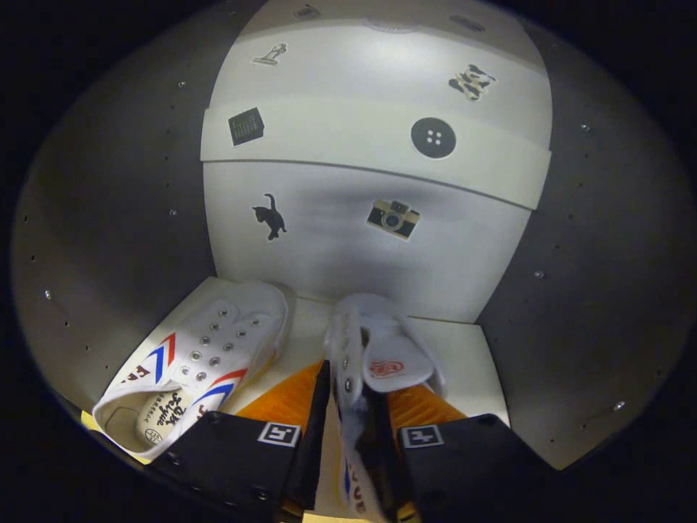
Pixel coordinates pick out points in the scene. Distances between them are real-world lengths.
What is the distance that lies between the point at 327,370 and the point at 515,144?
25.6 cm

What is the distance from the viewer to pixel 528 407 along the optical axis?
106 millimetres

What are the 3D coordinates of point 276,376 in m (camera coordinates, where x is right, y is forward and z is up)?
(-0.060, 0.167, -0.107)

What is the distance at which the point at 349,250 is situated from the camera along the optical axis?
0.795 feet

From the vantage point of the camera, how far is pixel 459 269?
228 mm

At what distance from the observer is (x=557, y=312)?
0.12 meters

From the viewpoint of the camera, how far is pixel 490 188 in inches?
7.06

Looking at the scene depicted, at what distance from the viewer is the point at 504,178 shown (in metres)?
0.17

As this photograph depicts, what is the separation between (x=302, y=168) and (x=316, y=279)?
14.0 centimetres

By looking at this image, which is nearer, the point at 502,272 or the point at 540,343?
the point at 540,343

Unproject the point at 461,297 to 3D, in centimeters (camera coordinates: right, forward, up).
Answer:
(12.8, 24.6, -4.6)

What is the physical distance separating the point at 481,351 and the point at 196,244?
0.35 m

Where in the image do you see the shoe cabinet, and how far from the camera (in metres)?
[353, 240], 0.235 metres

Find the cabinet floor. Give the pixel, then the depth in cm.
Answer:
[462, 356], 20.2 cm

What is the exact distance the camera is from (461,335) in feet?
0.76

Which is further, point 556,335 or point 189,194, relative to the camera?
point 189,194

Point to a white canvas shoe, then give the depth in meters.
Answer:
(197, 363), 0.126 meters

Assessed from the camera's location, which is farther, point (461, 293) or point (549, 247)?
point (461, 293)

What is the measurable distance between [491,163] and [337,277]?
8.17 inches

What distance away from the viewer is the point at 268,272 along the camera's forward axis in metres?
0.28
